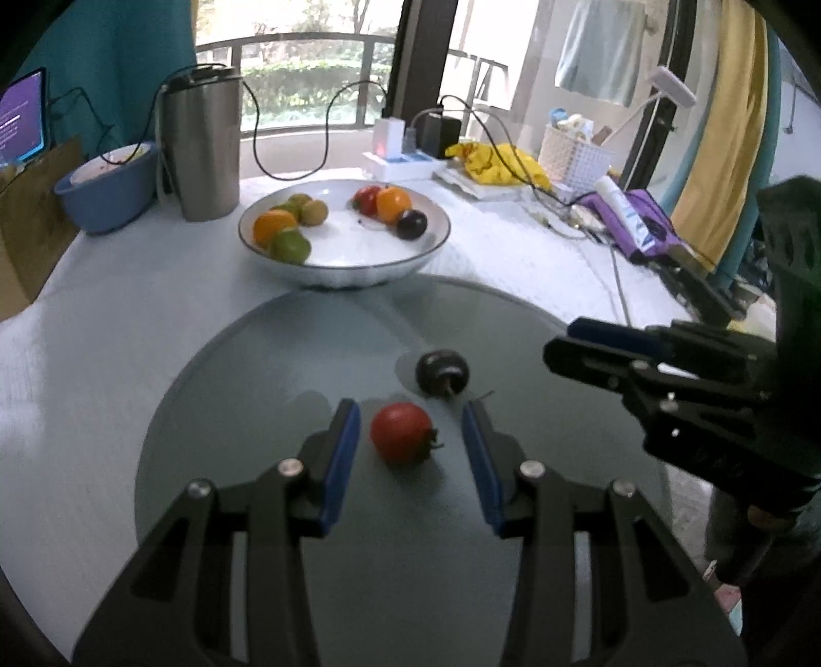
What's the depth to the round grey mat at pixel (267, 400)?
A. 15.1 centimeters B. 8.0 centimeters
A.
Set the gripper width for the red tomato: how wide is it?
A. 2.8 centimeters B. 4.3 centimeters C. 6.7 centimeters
A.
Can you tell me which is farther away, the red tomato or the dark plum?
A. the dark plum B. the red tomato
A.
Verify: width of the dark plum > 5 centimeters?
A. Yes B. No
B.
